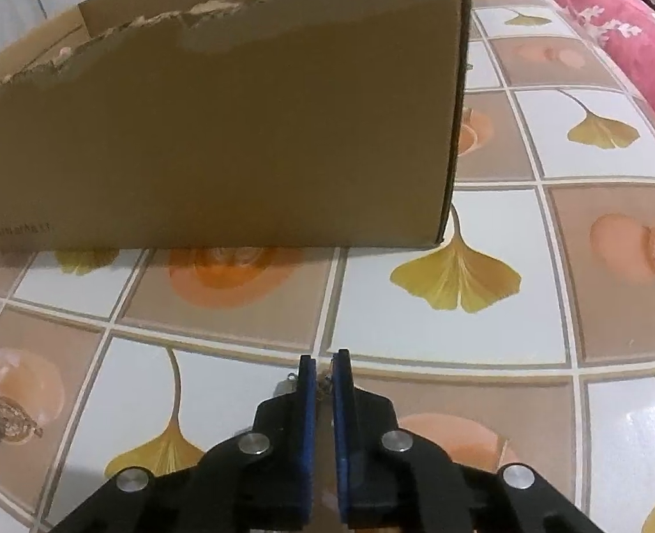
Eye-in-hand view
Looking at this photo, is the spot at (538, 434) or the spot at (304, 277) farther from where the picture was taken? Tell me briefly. I think the spot at (304, 277).
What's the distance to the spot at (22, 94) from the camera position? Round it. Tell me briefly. It's roughly 11 centimetres from the lens.
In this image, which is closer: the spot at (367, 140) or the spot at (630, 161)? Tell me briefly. The spot at (367, 140) is the nearer one.
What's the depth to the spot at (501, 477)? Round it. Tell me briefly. About 6 centimetres.
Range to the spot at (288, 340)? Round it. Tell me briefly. I'd estimate 15 centimetres.
